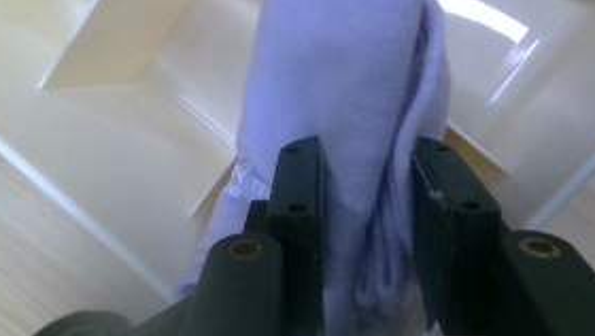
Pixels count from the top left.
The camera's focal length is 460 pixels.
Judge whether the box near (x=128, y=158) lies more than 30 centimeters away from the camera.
no
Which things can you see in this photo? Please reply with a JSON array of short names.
["black gripper fingers", "folded lilac fabric", "white box", "light wooden surface"]
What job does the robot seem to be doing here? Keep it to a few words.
Picking up or placing folded fabric
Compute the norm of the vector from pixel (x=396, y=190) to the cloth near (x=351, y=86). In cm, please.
Straight line: 2.3 centimeters.
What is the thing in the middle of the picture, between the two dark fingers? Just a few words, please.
A folded lilac cloth item, possibly a sock
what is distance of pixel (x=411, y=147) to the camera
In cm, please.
Close to 9.3 centimeters.
